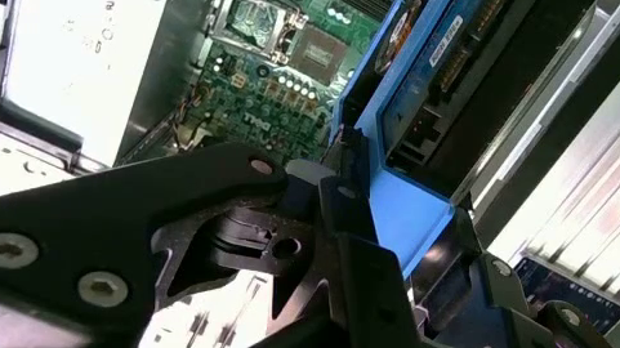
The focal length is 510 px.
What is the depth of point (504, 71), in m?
0.130
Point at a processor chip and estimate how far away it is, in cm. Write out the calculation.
Position in the image: (320, 52)
Endpoints: (297, 44), (339, 66)
Size in the image = sqrt((339 - 297)**2 + (66 - 44)**2) = 47 px
Real size ~ 4.1 cm
Distance from the camera = focal length * real size / size in the image = 510 * 4.1 / 47 = 44.5 cm
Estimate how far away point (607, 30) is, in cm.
29.3
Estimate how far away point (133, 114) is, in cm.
34.3
